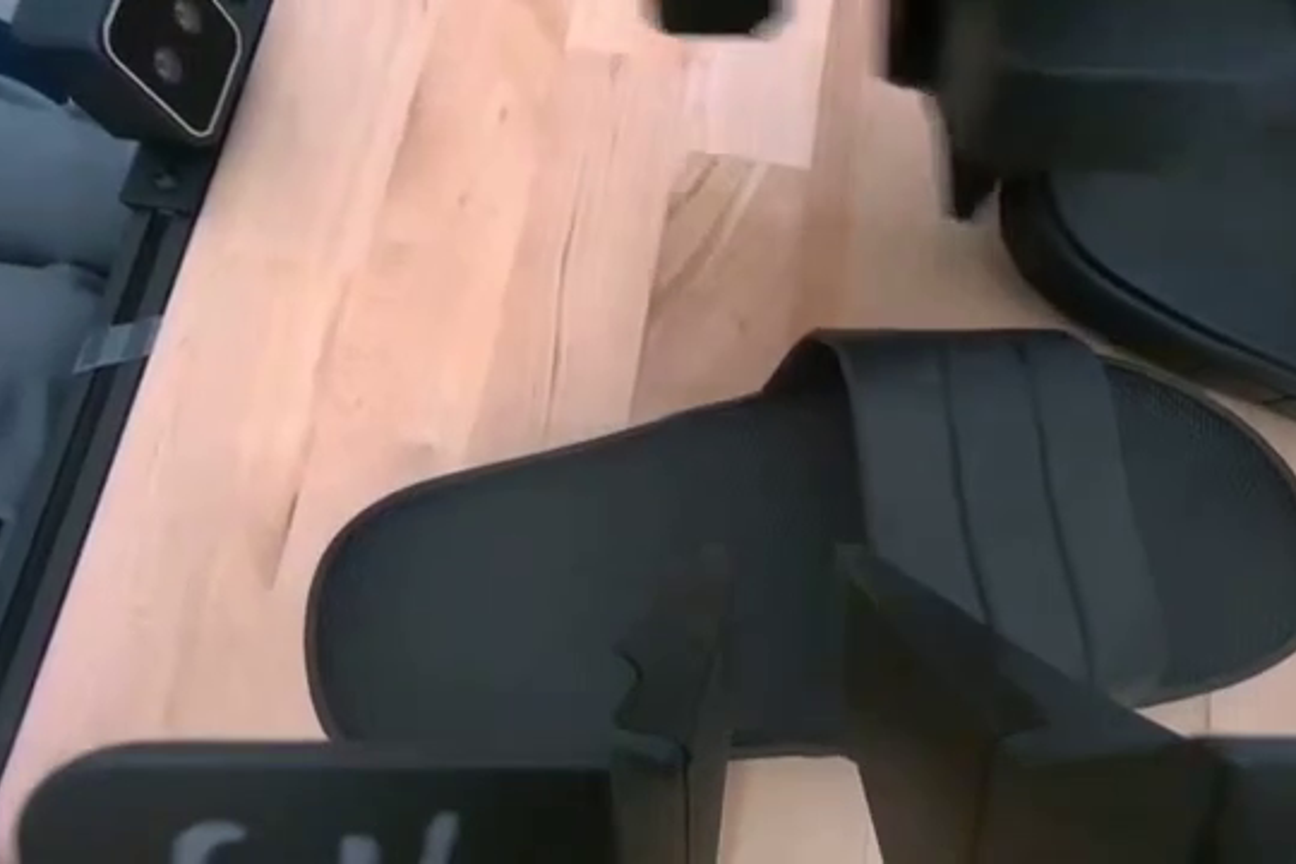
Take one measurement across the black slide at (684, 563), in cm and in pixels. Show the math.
Real size: about 26.4 cm
Endpoints: (308, 621), (1288, 472)
Apparent size = sqrt((1288 - 308)^2 + (621 - 472)^2) = 991 px
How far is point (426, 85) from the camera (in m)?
0.269
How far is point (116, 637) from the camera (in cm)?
21.9
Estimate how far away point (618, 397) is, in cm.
24.4
